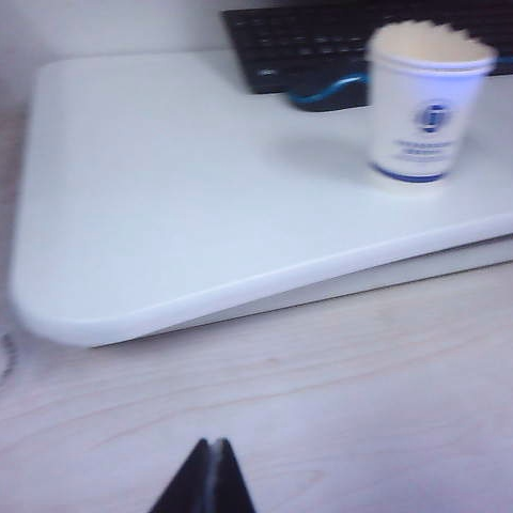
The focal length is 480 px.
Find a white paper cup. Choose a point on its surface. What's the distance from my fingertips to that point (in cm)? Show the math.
Where the fingertips would meet: pixel (215, 452), depth ≈ 9.5 cm
White paper cup: pixel (429, 68), depth ≈ 27.1 cm
Forward = object depth − fingertip depth = 27.1 − 9.5 = 17.6 cm
Right of the fingertips ≈ 10.1 cm
Down from the fingertips ≈ -14.3 cm
Total distance = √(forward² + right² + down²) = √(17.6² + 10.1² + (-14.3)²) = 24.8 cm
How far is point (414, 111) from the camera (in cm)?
29.2
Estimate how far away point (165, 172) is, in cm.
35.2
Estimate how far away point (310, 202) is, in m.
0.32
